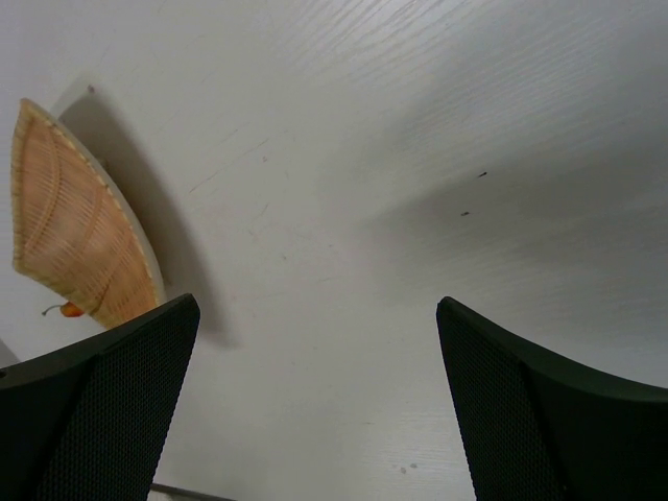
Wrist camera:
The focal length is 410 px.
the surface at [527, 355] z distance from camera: 3.5 inches.
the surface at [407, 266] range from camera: 9.2 inches.
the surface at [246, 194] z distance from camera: 10.4 inches.
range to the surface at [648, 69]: 5.6 inches.
